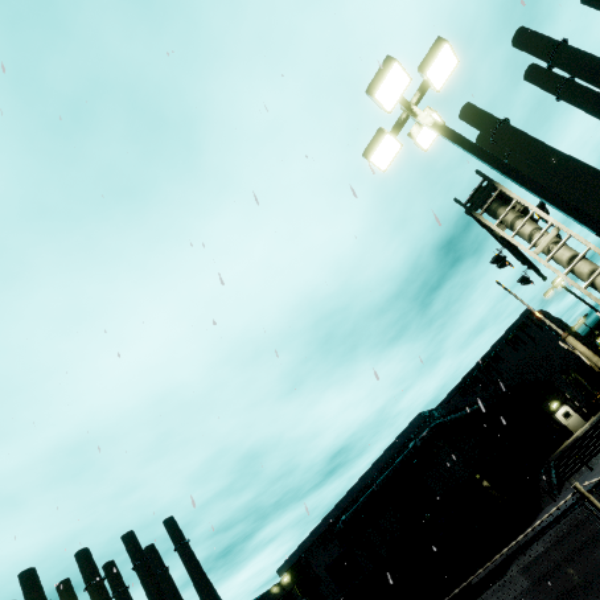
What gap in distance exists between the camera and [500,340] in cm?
5581

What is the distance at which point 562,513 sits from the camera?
21744mm

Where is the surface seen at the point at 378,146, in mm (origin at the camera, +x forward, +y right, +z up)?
(8503, 1607, 2990)

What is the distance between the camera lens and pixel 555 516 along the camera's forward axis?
72.4 ft

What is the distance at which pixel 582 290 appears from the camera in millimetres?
8231

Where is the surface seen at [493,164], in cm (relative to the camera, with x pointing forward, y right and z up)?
(726, 340, 233)

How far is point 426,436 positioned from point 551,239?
81.9 ft

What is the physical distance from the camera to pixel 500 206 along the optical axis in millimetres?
9804

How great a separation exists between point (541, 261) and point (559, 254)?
0.49 m

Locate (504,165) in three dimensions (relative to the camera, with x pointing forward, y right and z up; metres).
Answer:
(7.14, 3.54, 2.28)

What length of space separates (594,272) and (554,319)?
6373 cm

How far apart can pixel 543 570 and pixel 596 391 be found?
40586 millimetres

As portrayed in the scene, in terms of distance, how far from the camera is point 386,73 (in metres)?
7.52

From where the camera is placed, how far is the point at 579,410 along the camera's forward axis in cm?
3666

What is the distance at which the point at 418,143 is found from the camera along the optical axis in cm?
916

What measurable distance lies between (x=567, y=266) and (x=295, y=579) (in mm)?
40378

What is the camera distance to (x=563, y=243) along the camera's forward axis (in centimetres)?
861
